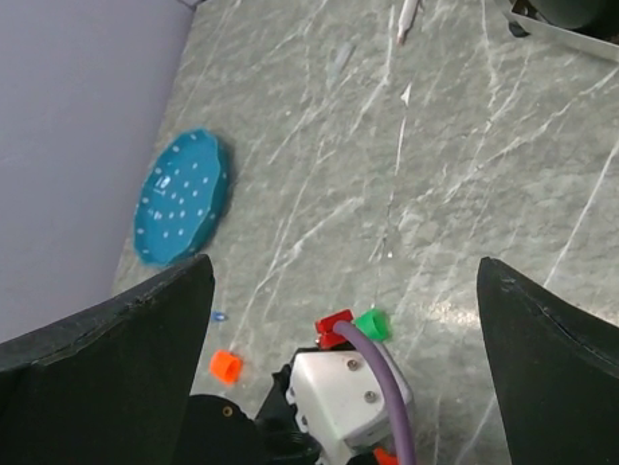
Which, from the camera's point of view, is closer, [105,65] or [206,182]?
[206,182]

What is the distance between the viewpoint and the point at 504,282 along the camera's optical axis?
119 mm

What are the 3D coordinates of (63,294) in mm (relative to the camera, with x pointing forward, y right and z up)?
(807, -356, -90)

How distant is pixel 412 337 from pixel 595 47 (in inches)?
10.04

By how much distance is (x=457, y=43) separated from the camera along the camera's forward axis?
47.6 cm

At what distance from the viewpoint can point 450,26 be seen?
0.49 meters

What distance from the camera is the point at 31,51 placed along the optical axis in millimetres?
785

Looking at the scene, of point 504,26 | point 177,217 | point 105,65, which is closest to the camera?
point 504,26

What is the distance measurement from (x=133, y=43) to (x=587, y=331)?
931 millimetres

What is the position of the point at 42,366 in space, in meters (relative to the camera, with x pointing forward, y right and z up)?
(0.080, -0.038, -0.019)

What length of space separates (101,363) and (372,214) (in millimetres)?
410

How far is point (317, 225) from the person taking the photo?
53.9 centimetres

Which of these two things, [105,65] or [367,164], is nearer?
[367,164]

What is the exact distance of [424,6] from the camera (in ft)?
1.72

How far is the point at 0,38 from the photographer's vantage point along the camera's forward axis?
2.489 ft

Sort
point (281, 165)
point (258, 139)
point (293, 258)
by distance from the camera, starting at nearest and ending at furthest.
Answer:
point (293, 258) → point (281, 165) → point (258, 139)

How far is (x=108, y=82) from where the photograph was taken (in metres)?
0.86

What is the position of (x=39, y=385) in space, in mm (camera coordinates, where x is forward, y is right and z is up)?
(77, -37, -21)

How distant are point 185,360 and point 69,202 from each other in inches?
29.85

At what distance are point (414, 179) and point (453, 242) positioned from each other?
7.7 cm

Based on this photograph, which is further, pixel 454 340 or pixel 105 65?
pixel 105 65

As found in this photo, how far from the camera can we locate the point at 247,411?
0.53m
